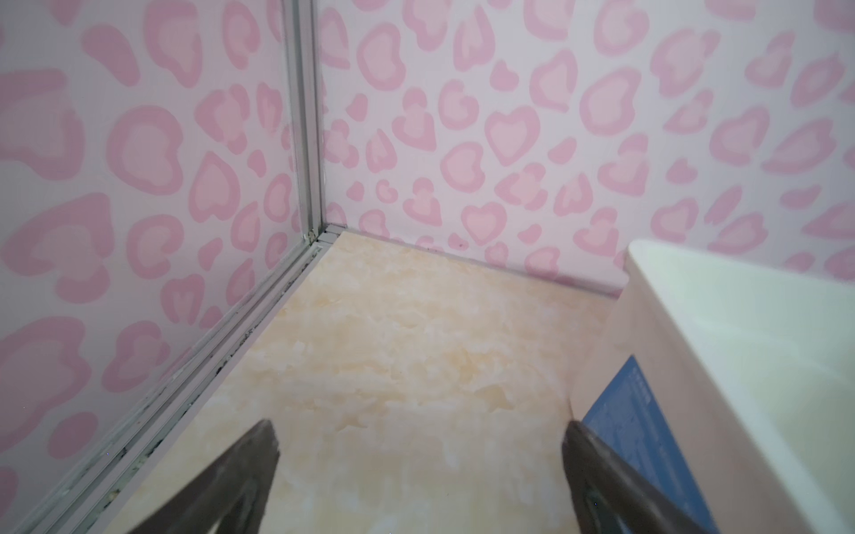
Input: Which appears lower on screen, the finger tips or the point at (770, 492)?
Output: the point at (770, 492)
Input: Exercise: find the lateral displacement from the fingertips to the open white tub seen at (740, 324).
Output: right 0.284 meters
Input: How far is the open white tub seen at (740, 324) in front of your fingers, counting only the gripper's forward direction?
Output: ~0.145 meters
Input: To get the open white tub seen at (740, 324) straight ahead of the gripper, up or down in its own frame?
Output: down
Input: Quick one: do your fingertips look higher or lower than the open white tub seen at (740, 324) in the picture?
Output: lower
